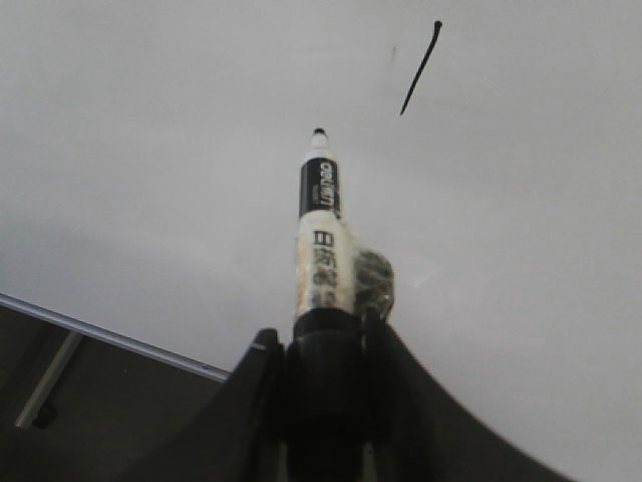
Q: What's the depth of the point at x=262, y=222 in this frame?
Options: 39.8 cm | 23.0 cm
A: 39.8 cm
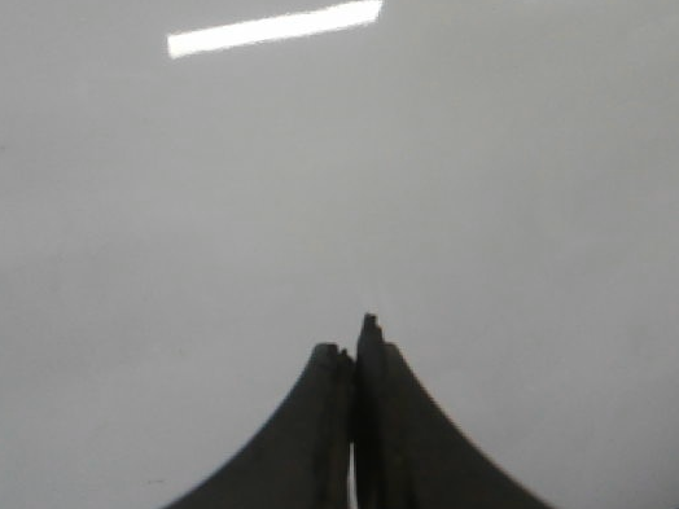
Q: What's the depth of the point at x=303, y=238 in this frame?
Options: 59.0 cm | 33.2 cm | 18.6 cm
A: 33.2 cm
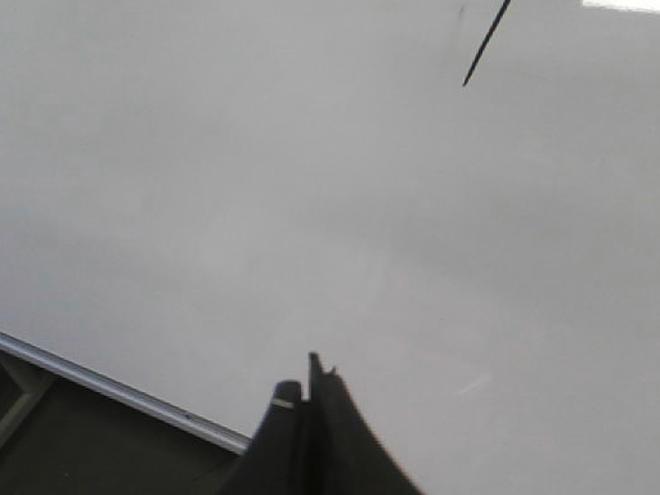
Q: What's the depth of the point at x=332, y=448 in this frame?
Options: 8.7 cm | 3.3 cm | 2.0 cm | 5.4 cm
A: 8.7 cm
